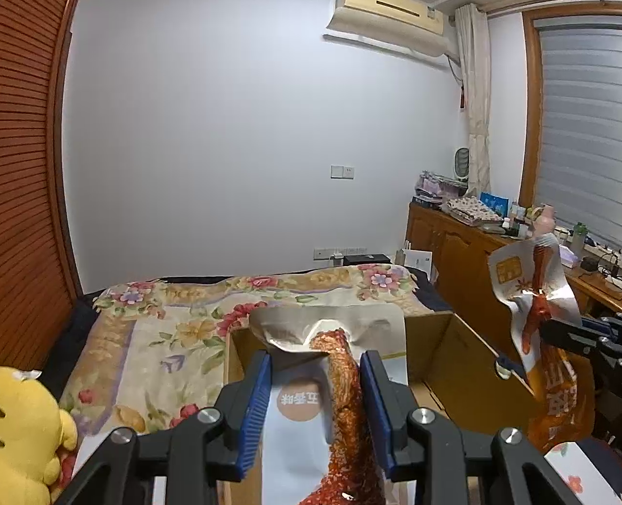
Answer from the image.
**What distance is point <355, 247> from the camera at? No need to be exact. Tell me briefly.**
Somewhere near 2.2 meters.

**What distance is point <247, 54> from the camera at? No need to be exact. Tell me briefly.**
Somewhere near 1.6 meters.

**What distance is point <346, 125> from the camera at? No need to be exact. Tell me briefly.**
Somewhere near 1.9 meters.

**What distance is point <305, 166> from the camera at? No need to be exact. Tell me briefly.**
Somewhere near 1.9 meters.

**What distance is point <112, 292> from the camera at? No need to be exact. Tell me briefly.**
Somewhere near 1.0 meters.

